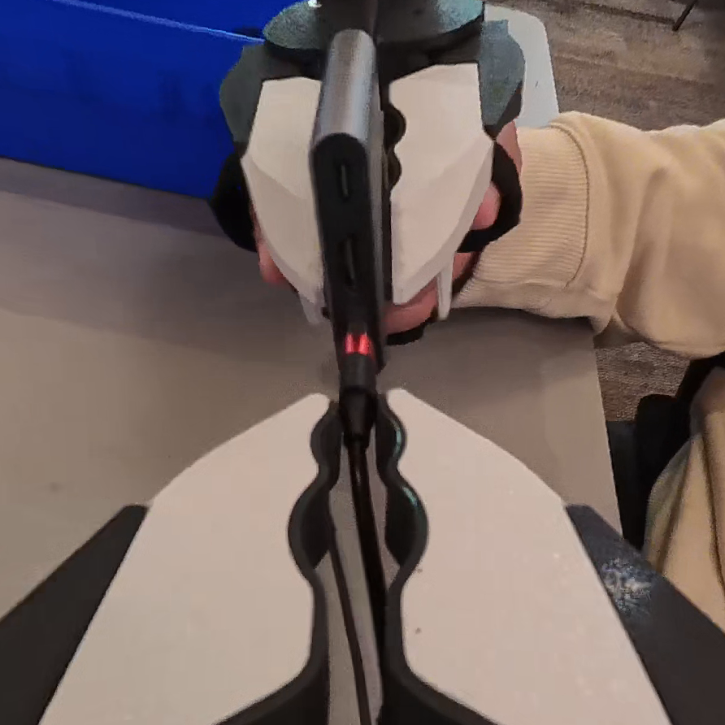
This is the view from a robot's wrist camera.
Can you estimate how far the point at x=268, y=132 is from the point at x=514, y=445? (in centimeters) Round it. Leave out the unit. 19
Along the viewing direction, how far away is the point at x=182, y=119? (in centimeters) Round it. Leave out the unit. 36
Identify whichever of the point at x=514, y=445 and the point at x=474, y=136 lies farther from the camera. point at x=514, y=445
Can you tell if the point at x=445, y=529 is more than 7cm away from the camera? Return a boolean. true
